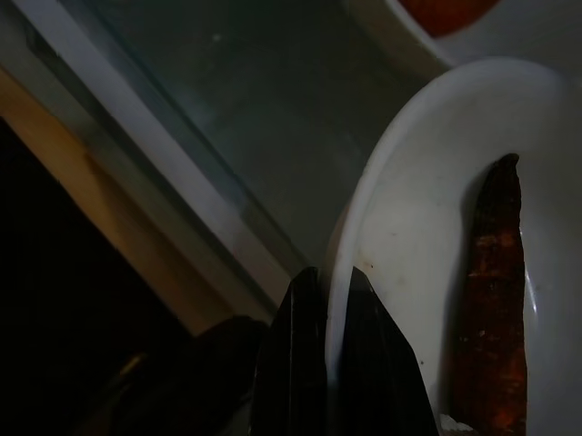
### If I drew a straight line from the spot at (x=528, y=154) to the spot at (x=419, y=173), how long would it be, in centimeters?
4.8

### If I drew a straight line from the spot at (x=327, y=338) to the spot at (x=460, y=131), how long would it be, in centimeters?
8.6

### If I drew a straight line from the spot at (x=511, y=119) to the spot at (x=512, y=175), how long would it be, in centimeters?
2.3

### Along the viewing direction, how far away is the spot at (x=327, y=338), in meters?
0.073

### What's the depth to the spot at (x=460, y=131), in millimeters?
121

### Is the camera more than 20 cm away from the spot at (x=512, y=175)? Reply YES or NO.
NO

